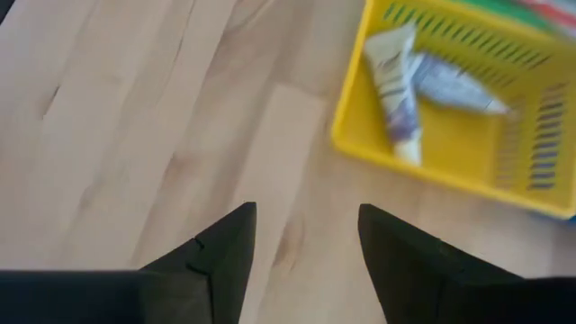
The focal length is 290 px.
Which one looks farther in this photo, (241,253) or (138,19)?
(138,19)

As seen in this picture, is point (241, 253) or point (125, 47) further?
point (125, 47)

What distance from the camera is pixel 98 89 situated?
21.0 cm

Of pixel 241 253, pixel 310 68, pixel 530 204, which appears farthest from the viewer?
pixel 310 68

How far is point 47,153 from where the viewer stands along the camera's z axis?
199 millimetres

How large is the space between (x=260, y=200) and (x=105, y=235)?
0.350 ft

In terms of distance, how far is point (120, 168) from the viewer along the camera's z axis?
203 mm

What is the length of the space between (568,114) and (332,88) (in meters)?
0.155

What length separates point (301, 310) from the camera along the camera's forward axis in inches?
7.88

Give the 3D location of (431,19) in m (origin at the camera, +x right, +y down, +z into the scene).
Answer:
(0.098, -0.097, 0.193)

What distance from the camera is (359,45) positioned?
0.174 m

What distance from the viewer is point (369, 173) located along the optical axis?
0.219 metres

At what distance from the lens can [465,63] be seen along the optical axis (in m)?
0.218

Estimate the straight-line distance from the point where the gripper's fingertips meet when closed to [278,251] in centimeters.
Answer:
10.5

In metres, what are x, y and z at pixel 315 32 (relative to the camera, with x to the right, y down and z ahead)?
(0.024, -0.106, 0.233)

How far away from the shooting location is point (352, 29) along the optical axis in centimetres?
23.6

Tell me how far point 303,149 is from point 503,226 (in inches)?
6.55

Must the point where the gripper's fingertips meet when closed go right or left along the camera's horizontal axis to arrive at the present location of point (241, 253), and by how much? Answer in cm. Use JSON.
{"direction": "left", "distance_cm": 2.3}

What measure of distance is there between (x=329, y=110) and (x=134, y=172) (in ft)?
0.488

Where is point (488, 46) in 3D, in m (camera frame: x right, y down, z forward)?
(0.141, -0.082, 0.200)

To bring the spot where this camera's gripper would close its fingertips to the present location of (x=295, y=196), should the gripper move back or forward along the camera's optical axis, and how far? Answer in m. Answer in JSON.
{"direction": "forward", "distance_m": 0.102}

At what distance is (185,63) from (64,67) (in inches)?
3.39

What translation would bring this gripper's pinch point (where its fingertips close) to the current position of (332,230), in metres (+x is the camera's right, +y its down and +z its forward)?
(0.024, 0.029, 0.101)

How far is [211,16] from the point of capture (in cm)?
22.7

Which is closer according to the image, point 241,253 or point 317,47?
point 241,253

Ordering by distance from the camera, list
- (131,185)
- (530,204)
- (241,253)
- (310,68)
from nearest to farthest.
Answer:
(241,253) < (530,204) < (131,185) < (310,68)

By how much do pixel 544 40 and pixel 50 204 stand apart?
0.342m
